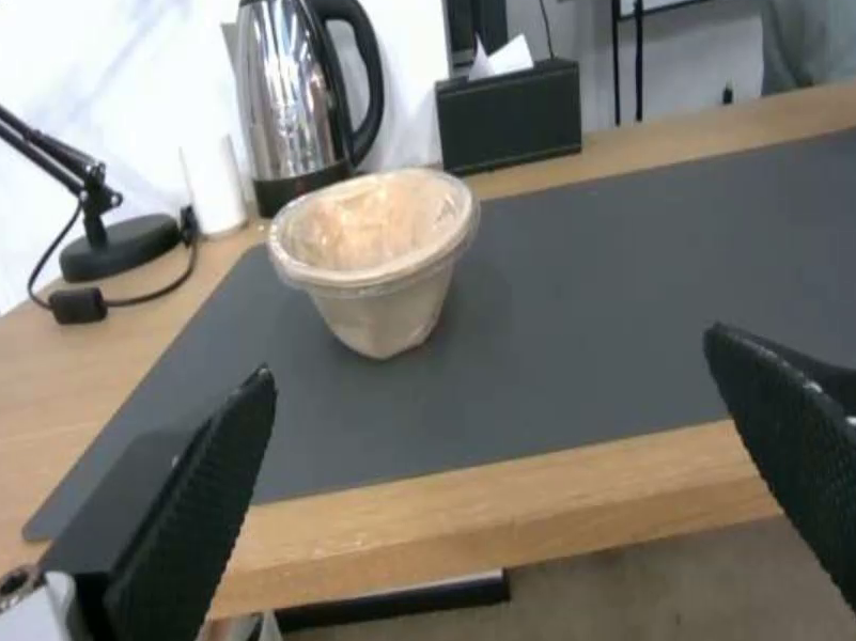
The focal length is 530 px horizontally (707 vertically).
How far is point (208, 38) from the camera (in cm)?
79.9
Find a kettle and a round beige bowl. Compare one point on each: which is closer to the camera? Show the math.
Kettle: pixel (306, 146), depth: about 70.1 cm
Round beige bowl: pixel (370, 243), depth: about 45.2 cm
Comparison: 45.2 < 70.1
Answer: round beige bowl
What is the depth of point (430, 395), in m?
0.314
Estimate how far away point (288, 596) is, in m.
0.231
